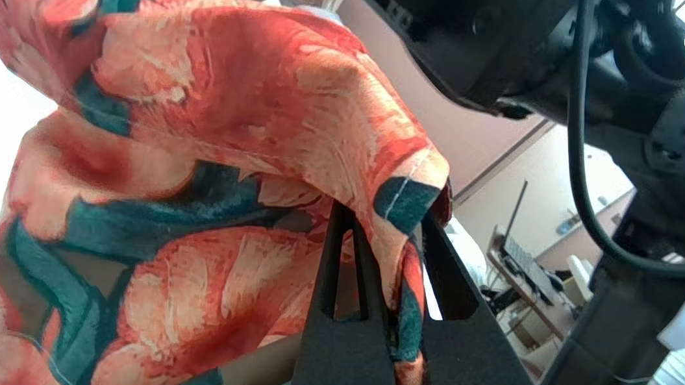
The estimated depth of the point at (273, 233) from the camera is 5 in.
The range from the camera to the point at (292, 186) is 5 in.
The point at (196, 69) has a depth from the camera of 5 in.
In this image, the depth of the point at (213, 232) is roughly 5 in.
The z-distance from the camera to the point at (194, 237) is 6 in.
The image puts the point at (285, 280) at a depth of 5 in.
